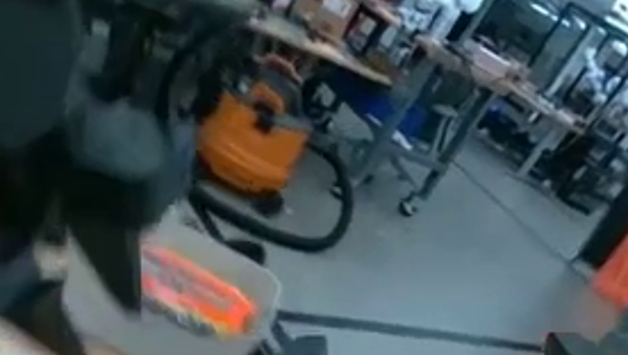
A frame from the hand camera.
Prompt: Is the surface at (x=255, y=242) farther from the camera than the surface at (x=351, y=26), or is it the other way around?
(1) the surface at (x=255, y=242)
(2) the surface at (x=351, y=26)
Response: 2

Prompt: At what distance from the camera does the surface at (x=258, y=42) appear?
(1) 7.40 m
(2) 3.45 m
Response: 2

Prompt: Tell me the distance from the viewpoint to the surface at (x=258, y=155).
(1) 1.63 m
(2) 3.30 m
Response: 2

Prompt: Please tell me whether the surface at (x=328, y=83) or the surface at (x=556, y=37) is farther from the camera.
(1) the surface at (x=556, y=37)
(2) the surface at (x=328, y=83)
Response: 1

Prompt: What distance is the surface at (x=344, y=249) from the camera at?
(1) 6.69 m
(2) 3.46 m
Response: 2

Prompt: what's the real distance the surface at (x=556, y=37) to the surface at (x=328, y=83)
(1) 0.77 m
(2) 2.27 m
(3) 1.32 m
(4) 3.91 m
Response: 2

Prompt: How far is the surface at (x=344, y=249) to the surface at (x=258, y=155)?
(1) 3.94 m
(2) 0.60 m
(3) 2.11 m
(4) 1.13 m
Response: 2

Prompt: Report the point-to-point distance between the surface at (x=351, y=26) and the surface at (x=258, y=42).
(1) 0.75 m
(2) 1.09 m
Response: 1

